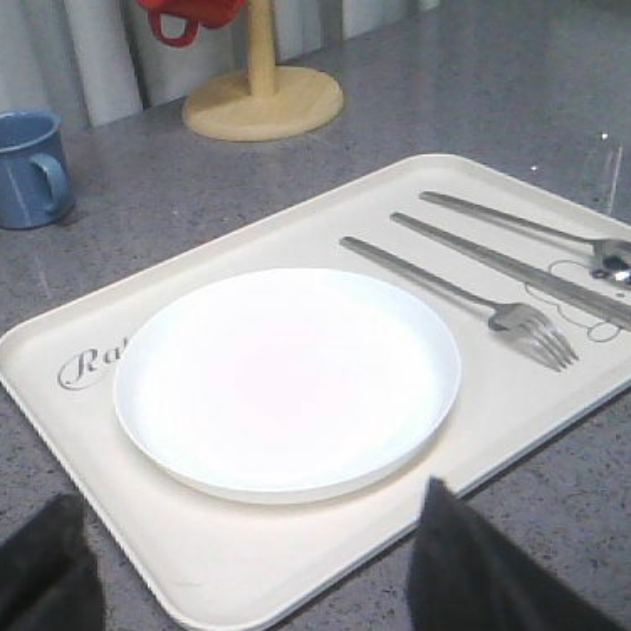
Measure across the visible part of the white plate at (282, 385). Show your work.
Real span: about 17.9 cm
Opposite edges: (116, 385), (457, 385)
Span in the image = 457 - 116 = 341 px
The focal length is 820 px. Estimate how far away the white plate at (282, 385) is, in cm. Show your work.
Depth = focal length * real span / span in the image = 820 * 17.9 / 341 = 43.0 cm
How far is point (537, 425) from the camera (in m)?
0.409
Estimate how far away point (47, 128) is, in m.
0.631
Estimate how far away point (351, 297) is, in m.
0.494
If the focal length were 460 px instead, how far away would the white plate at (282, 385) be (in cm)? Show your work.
Depth = focal length * real span / span in the image = 460 * 17.9 / 341 = 24.1 cm
